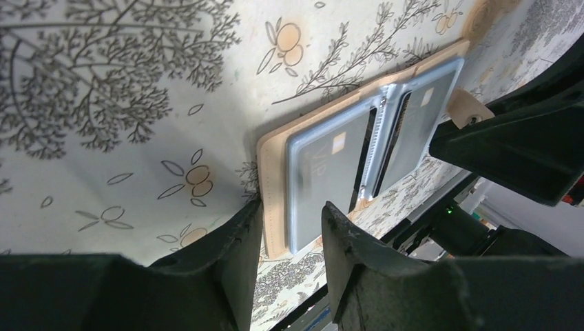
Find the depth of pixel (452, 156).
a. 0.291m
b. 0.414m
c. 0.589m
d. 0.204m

d

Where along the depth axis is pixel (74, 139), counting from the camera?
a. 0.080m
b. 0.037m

a

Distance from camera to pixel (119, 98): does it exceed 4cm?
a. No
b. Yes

b

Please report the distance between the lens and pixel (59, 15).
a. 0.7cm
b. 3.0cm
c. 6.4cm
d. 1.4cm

c

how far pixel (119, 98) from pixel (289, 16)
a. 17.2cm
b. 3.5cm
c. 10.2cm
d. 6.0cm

d

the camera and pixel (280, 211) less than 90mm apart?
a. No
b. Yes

a

